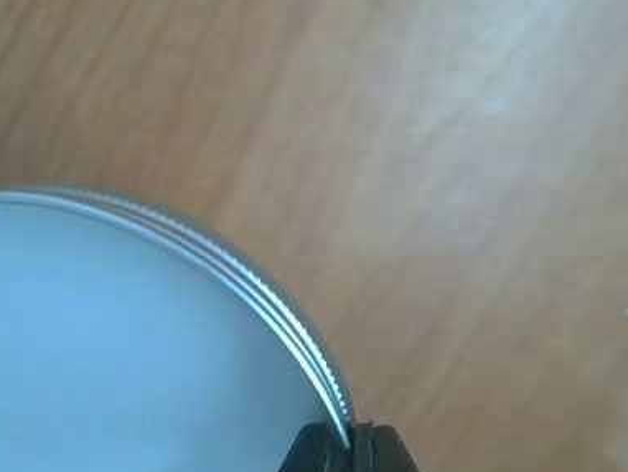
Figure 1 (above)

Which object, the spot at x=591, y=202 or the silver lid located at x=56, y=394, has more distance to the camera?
the spot at x=591, y=202
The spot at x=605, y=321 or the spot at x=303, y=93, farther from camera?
the spot at x=605, y=321
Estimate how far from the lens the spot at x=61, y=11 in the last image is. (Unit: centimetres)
12.9 cm
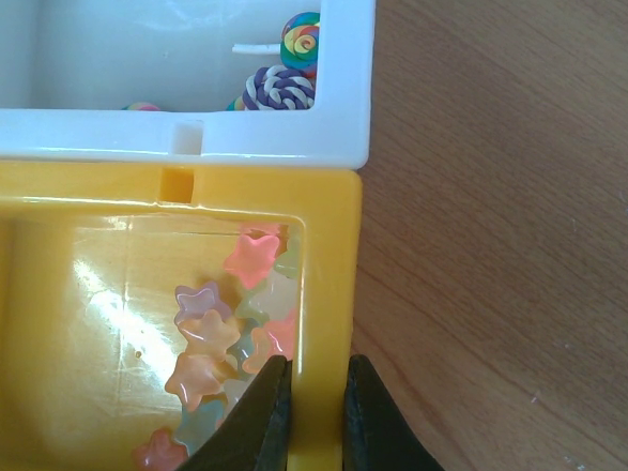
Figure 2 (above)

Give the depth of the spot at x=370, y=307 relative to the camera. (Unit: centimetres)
14.9 cm
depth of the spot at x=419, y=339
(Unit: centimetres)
14.5 cm
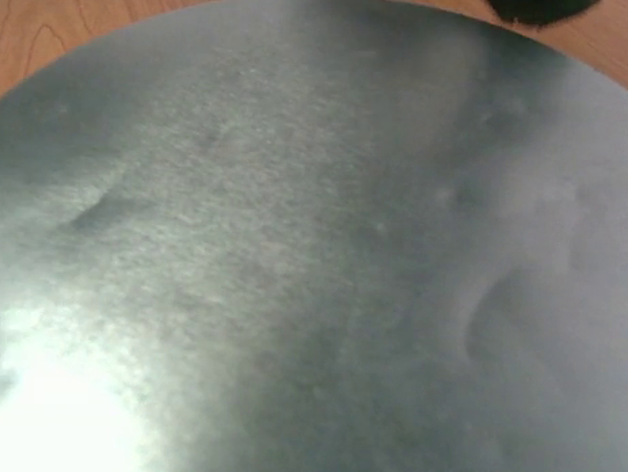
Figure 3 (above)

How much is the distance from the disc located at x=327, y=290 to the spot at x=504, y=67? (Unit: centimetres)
4.0 cm
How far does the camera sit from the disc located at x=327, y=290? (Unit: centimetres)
4.4 cm
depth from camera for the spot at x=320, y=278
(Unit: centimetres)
4.5 cm
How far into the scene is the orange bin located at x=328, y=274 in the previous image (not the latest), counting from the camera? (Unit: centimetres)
7.8 cm
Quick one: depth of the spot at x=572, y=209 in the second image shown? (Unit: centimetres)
13.8 cm
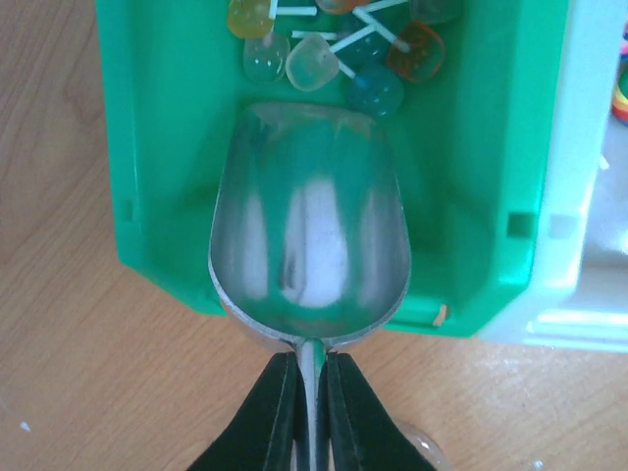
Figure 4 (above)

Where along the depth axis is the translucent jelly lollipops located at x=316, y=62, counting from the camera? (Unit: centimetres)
16.0 cm
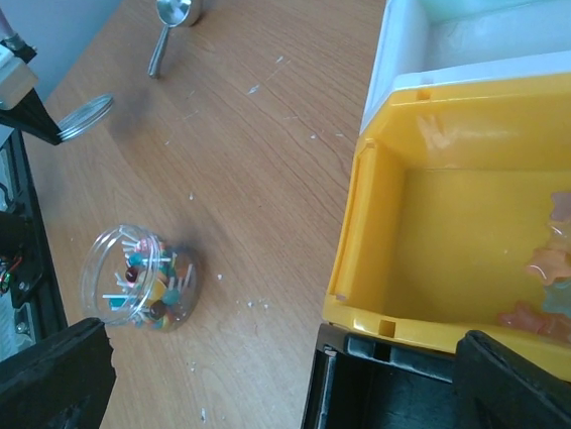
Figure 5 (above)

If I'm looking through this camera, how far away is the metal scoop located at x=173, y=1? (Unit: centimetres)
47.2 cm
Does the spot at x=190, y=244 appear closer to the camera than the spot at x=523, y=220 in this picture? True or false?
false
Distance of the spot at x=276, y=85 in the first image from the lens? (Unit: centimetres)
14.2 cm
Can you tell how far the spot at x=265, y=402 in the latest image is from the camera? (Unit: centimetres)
27.5 cm
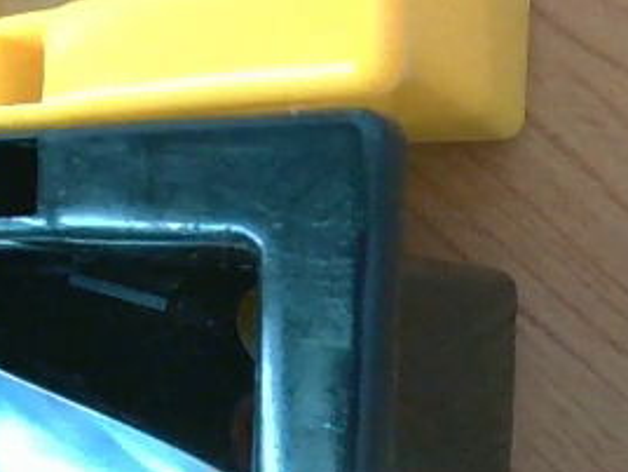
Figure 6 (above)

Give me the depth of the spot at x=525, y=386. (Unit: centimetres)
13.5 cm
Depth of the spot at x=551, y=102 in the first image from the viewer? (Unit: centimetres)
15.8 cm
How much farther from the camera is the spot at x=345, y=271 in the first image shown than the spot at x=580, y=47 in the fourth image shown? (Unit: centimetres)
7.2 cm
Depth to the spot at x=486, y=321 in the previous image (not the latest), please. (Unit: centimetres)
21.6 cm
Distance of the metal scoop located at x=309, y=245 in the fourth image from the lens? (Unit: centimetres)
12.2 cm
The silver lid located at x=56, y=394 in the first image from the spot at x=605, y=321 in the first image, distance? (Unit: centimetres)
14.6 cm
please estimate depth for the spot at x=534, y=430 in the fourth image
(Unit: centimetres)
19.0 cm
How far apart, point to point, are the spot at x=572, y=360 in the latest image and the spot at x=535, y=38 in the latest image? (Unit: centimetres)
4.7 cm
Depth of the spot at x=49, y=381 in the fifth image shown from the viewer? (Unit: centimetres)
7.2 cm
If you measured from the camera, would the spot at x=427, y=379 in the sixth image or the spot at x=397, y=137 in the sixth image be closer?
the spot at x=397, y=137 in the sixth image
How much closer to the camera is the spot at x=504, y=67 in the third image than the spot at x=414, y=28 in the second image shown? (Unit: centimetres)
8.6 cm
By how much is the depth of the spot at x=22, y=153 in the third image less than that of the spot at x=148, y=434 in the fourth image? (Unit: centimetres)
18.4 cm
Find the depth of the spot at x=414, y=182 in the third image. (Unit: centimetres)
5.2 cm
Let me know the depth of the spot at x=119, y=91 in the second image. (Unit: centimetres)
17.7 cm
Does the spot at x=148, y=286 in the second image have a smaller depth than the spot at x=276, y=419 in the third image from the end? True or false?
false
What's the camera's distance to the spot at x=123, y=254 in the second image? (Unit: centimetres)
16.3 cm
